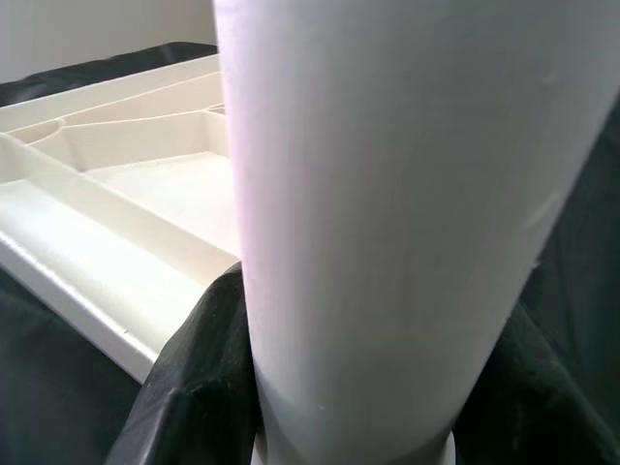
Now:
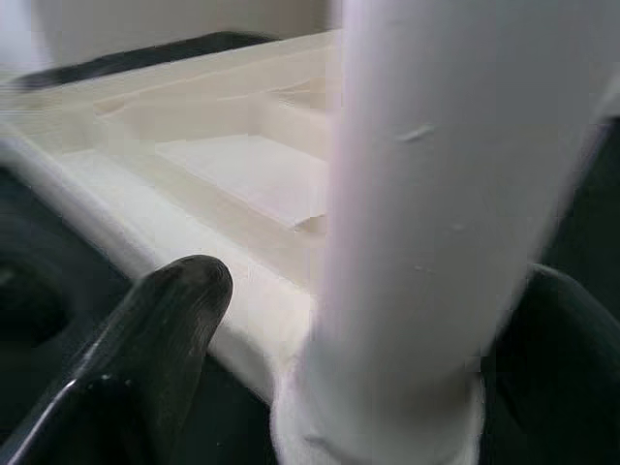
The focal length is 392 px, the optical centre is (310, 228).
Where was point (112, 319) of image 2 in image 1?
on the gripper
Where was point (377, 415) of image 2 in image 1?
out of view
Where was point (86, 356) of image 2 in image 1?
on the gripper
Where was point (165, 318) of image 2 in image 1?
on the gripper
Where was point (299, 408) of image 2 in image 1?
out of view
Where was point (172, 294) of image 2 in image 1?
on the gripper
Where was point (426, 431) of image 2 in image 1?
out of view
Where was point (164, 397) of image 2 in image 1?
on the gripper
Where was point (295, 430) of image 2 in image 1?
out of view
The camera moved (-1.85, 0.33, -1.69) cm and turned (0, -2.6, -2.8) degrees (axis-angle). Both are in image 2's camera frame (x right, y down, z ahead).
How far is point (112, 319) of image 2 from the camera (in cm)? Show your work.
Match in image 1: it moves with the camera, so can't triangulate
Depth by eye: about 6.4 cm
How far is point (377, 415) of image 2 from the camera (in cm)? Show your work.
Match in image 1: out of view, so can't triangulate
Depth by eye: about 6.7 cm
